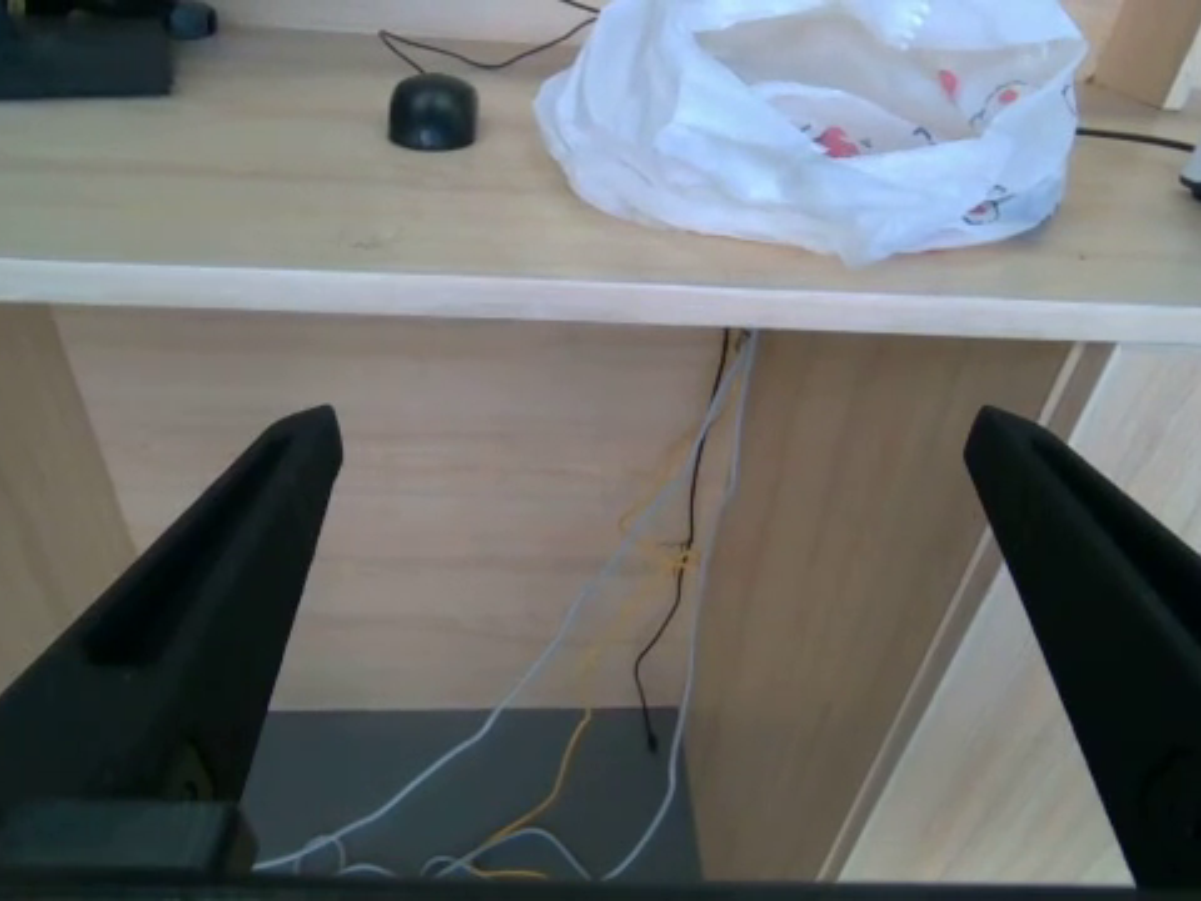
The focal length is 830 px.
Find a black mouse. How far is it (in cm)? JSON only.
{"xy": [431, 103], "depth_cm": 49.0}
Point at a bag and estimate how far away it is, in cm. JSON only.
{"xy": [937, 113], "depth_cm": 55.5}
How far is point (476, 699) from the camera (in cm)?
130.2
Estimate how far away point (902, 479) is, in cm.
58.9
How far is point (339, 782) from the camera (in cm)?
119.3
